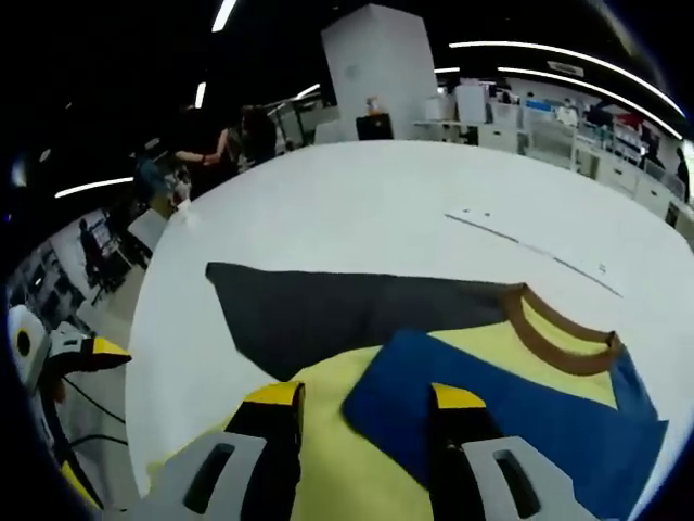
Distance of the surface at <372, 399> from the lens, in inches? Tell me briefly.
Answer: Around 5.7 inches.
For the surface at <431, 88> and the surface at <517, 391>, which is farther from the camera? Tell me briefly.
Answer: That's the surface at <431, 88>.
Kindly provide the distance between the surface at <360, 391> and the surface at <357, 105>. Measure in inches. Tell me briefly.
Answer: Approximately 121.2 inches.
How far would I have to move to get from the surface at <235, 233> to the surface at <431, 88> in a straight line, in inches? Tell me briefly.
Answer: roughly 125.9 inches
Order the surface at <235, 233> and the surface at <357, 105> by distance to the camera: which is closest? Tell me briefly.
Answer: The surface at <235, 233> is closer.
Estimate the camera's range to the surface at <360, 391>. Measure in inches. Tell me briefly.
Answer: The camera is 5.9 inches from the surface at <360, 391>.
